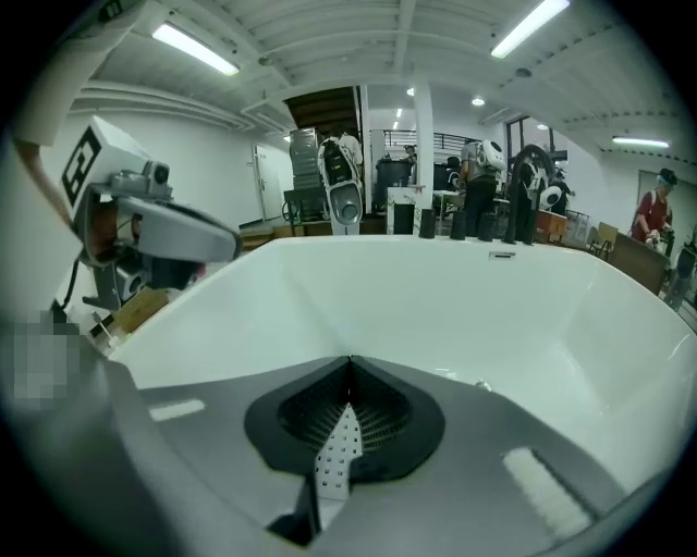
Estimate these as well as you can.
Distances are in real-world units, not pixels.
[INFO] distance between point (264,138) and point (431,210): 513 cm
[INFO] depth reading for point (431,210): 40 cm
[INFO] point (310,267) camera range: 46 cm
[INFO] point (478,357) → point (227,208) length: 395 cm
